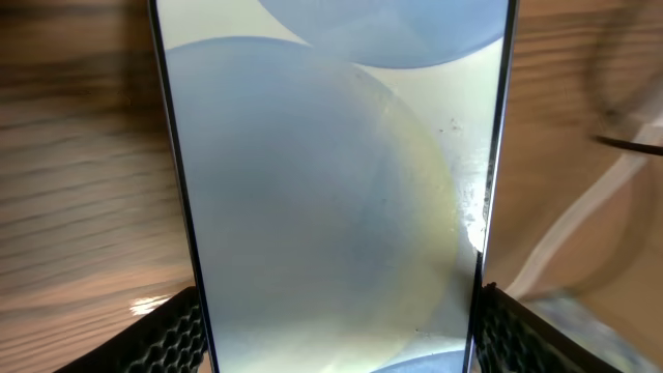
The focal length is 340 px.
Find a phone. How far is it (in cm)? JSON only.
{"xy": [335, 96], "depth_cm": 6.8}
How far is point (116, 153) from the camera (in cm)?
10.0
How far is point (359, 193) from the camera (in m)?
0.079
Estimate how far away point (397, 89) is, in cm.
6.8
